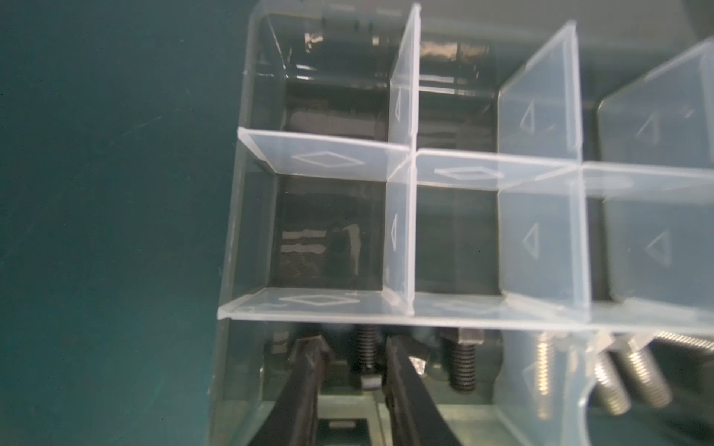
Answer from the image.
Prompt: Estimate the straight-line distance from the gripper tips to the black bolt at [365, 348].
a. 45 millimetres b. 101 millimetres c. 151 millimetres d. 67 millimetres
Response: a. 45 millimetres

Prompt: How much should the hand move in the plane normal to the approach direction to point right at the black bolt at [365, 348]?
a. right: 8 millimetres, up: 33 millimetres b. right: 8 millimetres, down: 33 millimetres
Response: b. right: 8 millimetres, down: 33 millimetres

